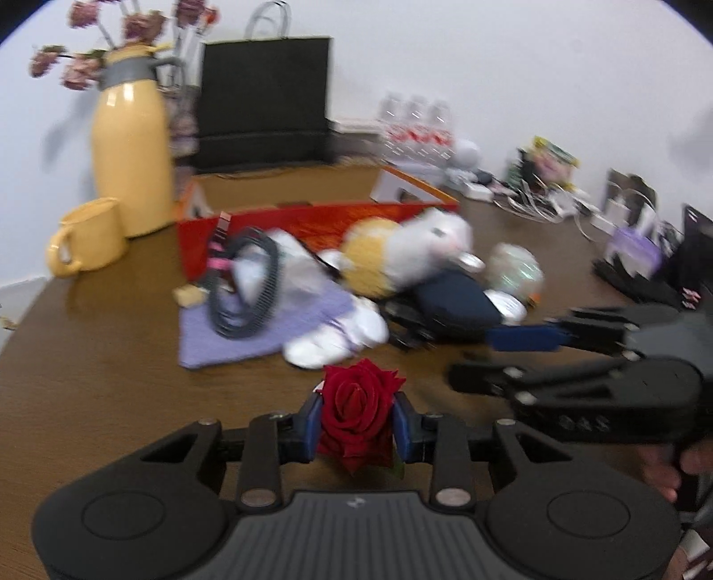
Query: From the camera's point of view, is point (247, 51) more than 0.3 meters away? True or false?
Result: true
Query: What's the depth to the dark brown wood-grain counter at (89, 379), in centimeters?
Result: 20.2 centimeters
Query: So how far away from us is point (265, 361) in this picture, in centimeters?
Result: 23.9 centimeters
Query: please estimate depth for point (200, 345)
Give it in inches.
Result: 9.4 inches
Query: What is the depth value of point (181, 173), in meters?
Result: 0.539 meters
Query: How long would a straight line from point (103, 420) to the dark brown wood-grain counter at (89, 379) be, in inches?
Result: 2.0 inches
